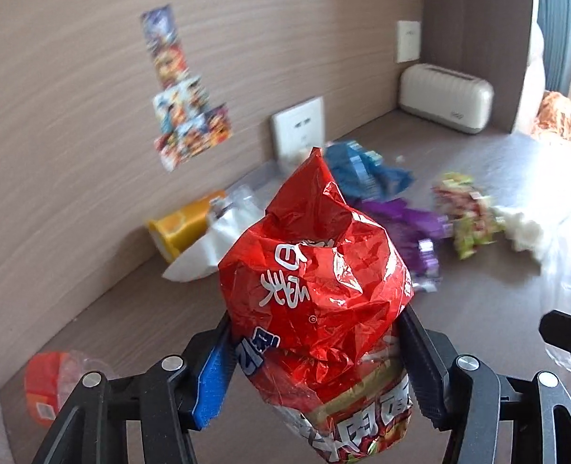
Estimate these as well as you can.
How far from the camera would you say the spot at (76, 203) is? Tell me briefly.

Estimated at 22.3 cm.

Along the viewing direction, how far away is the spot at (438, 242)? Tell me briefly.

Around 26.8 cm.

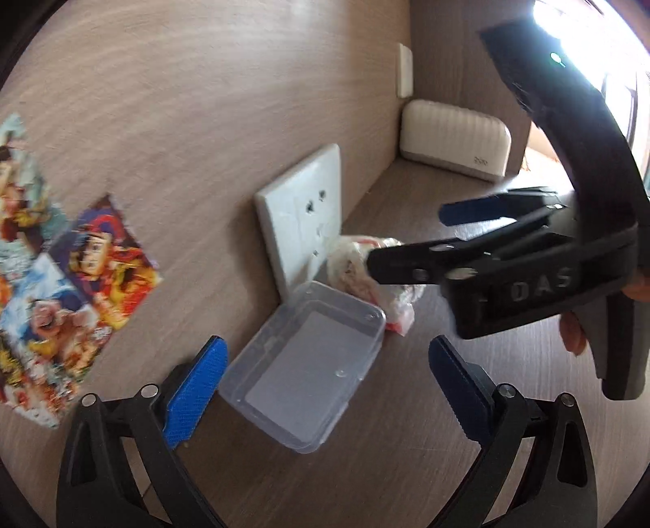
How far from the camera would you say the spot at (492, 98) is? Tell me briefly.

Estimated at 27.1 cm.

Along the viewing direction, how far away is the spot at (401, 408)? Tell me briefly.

Around 11.7 cm.

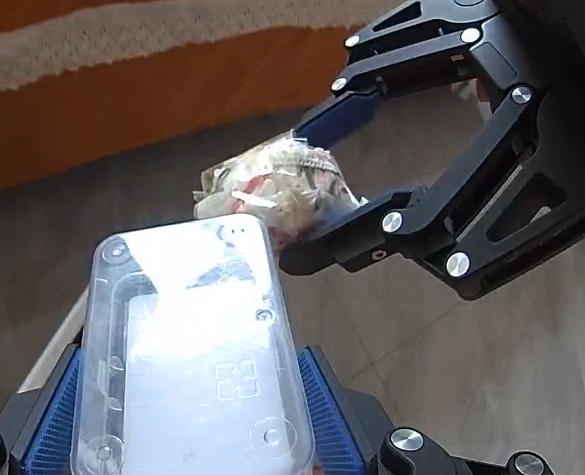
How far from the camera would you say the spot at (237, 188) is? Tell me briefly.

Estimated at 15.3 cm.

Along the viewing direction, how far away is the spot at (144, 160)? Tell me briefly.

Around 81.6 cm.

